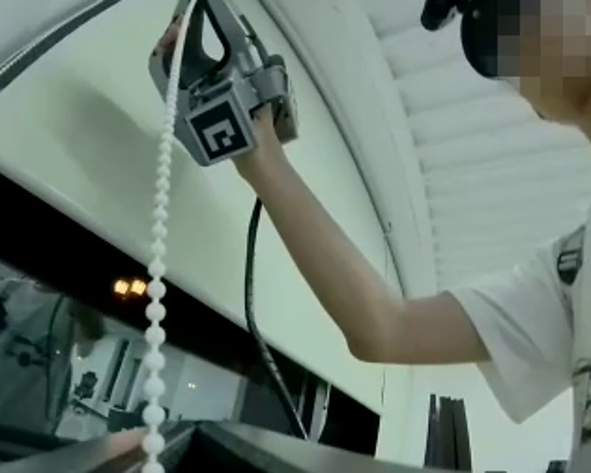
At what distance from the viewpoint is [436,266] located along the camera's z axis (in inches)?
100.04

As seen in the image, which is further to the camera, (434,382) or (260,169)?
(434,382)

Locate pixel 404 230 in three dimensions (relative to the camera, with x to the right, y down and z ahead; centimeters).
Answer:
(71.0, -4.6, 191.6)

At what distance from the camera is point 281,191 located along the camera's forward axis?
0.318 metres

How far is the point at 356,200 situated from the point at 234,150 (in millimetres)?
1102

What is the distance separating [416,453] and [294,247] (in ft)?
9.035

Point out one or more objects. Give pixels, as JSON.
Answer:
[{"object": "bead chain", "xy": [158, 298]}]

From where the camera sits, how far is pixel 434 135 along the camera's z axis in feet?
5.430

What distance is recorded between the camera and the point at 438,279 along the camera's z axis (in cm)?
268.3

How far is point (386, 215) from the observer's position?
1.778m

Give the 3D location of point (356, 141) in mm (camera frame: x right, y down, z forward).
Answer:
(296, -448, 1395)

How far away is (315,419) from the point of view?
2.005 ft

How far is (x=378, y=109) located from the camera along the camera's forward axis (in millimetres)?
1324

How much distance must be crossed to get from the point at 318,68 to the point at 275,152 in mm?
1008

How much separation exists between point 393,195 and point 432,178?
0.401 meters

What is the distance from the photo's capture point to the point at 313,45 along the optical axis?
107.1 cm

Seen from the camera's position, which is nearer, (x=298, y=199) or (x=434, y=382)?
(x=298, y=199)
